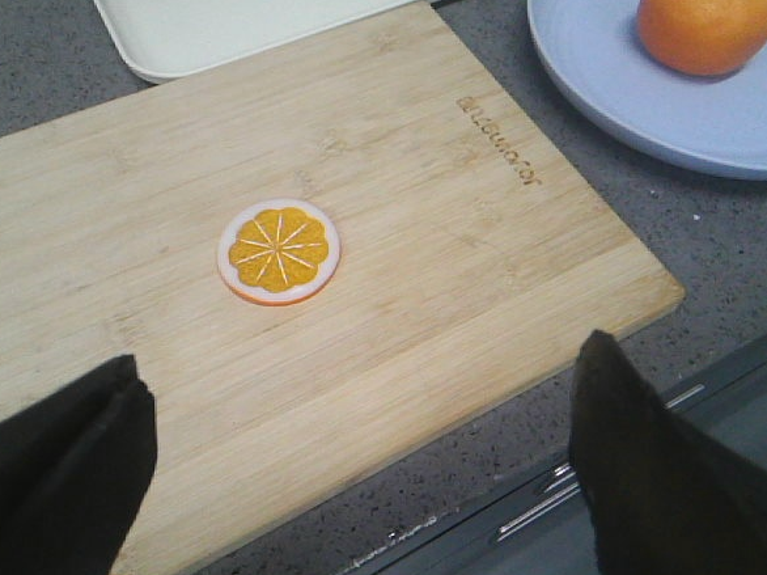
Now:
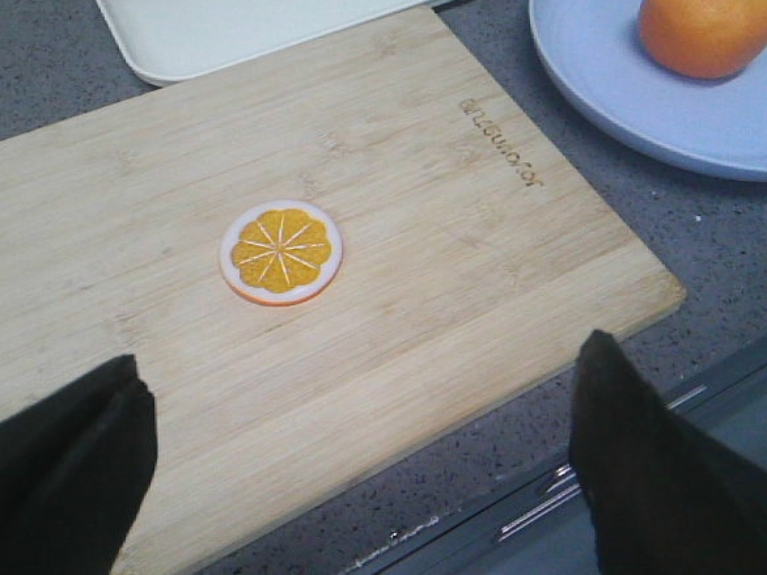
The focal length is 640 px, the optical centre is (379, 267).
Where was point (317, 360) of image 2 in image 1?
[315, 360]
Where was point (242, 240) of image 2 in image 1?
[240, 239]
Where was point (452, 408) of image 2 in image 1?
[450, 407]
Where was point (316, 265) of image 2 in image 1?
[313, 264]
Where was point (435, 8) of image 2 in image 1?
[433, 4]
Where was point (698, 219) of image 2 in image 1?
[696, 218]
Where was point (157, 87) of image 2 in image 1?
[154, 84]
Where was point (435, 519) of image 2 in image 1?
[433, 519]
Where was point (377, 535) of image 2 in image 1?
[375, 535]
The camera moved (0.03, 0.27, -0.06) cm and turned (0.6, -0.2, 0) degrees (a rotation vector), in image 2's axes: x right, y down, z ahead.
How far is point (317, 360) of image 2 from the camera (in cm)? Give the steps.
In image 1: (315, 360)
Lens distortion: small
Corrected for the turn = (315, 360) rotated by (-0.6, 0.2, 0) degrees = (317, 367)
Shift in y = 367 - 360 = 7 px, too small to triangulate
Depth ~ 28.0 cm
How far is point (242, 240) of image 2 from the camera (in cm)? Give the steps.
In image 1: (240, 239)
Lens distortion: small
Corrected for the turn = (240, 239) rotated by (-0.6, 0.2, 0) degrees = (242, 246)
Shift in y = 246 - 240 = 6 px, too small to triangulate
Depth ~ 30.8 cm
